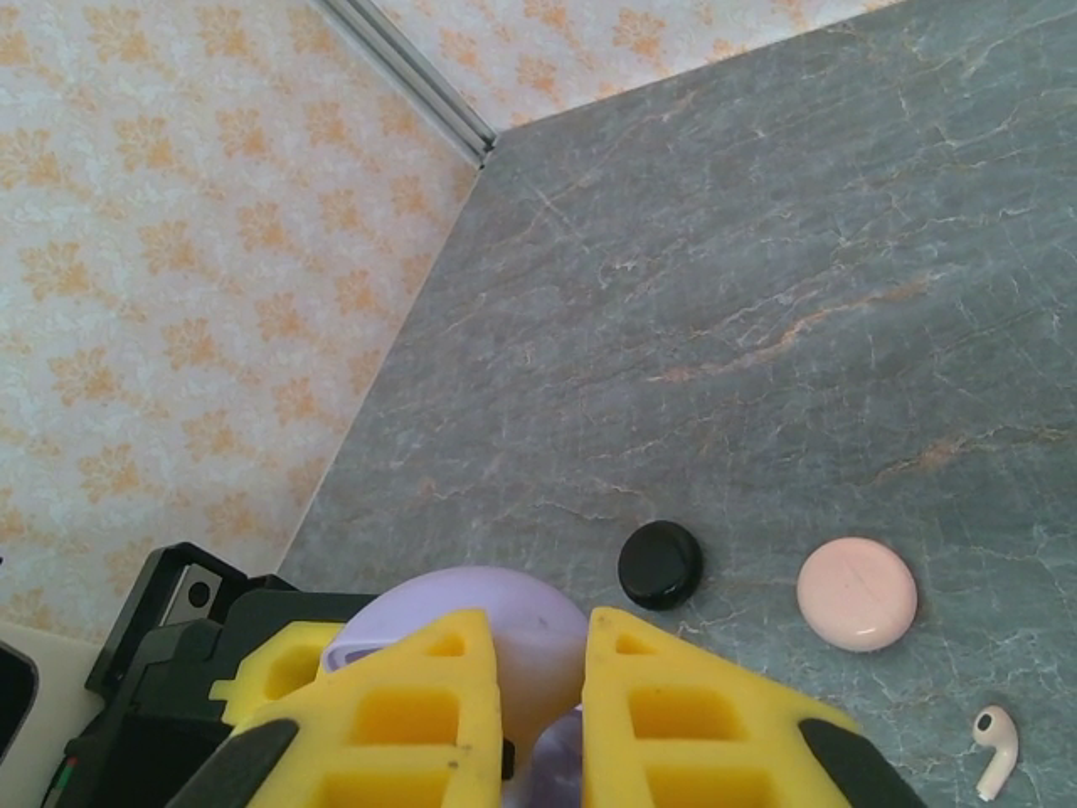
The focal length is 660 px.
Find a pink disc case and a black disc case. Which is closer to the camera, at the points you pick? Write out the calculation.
Pink disc case: pixel (859, 595), depth ≈ 28.4 cm
Black disc case: pixel (660, 564), depth ≈ 35.4 cm
Depths: 28.4 < 35.4
Answer: pink disc case
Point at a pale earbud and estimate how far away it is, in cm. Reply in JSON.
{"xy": [998, 749], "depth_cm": 24.3}
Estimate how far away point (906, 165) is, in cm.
39.7
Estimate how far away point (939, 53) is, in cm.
42.2
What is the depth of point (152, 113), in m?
0.618
